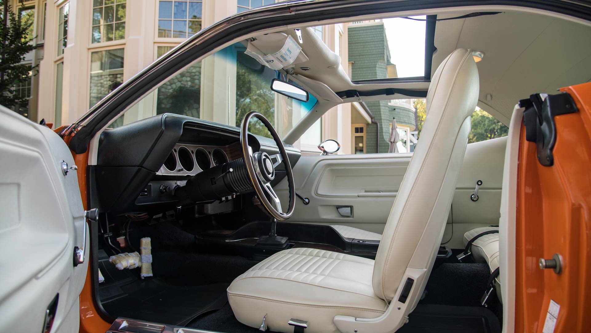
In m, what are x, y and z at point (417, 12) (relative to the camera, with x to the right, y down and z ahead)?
(0.33, -0.41, 0.89)

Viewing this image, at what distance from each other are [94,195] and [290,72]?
126cm

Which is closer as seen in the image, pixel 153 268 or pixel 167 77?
pixel 167 77

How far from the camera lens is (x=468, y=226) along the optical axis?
1.99 metres

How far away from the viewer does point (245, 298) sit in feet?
3.97

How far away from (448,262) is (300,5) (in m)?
1.33

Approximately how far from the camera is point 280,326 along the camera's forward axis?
1163 mm

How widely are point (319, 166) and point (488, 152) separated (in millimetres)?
1082

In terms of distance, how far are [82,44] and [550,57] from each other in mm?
6687

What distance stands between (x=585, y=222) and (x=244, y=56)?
13.2 ft

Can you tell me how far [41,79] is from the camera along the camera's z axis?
6.73m

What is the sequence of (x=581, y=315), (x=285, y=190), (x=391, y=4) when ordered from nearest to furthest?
(x=581, y=315) → (x=391, y=4) → (x=285, y=190)

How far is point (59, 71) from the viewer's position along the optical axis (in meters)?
6.50

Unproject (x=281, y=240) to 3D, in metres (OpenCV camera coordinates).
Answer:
(-0.09, 0.47, 2.09)

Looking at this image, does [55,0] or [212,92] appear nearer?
[212,92]

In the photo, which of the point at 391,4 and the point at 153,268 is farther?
the point at 153,268

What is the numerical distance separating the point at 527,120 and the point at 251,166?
91 centimetres

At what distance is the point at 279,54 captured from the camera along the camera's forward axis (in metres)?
1.35

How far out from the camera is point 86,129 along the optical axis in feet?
3.94

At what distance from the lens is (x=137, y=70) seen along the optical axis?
209 inches

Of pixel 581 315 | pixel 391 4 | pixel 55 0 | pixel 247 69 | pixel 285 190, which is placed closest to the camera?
pixel 581 315

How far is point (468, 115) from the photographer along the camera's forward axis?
1046 millimetres

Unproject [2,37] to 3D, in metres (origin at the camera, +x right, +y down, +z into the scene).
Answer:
(-6.09, -2.67, 6.87)
